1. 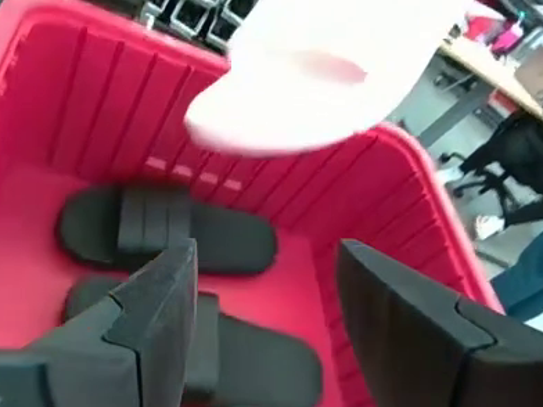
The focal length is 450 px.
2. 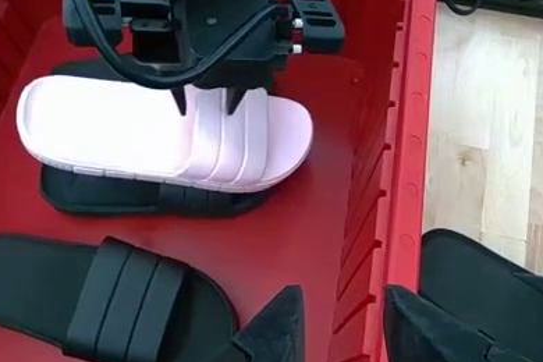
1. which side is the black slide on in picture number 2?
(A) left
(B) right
A
